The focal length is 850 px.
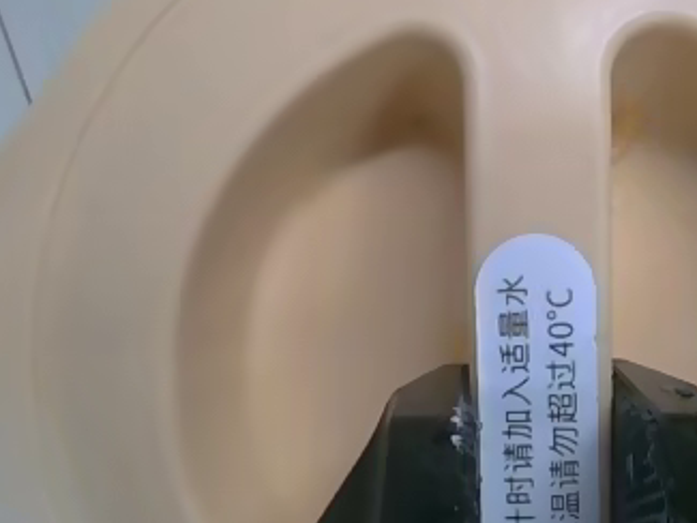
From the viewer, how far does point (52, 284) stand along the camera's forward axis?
10.8cm

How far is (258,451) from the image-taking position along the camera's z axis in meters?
0.115

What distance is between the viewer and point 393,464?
0.237 feet

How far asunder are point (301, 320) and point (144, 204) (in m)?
0.026

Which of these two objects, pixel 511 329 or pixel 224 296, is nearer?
pixel 511 329

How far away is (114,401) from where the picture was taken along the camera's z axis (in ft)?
0.348

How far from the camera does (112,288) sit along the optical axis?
0.351 feet

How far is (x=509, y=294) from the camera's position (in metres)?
0.089

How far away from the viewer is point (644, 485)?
74 mm

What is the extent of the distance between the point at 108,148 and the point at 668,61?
0.070m

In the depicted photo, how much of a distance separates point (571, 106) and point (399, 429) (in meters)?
0.043

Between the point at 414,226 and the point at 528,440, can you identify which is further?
the point at 414,226

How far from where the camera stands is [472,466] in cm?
7.6

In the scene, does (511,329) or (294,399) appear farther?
(294,399)

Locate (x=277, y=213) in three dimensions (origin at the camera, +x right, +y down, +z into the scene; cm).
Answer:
(-0.9, -0.6, 11.5)

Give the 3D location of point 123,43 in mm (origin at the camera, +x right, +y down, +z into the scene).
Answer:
(-27, -27, 110)

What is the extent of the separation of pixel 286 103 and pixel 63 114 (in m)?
0.028

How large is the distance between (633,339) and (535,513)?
0.100 ft

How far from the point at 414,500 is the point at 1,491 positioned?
61 mm

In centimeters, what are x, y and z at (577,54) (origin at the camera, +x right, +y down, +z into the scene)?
(2.7, -2.4, 9.7)

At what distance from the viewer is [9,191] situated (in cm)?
11.1
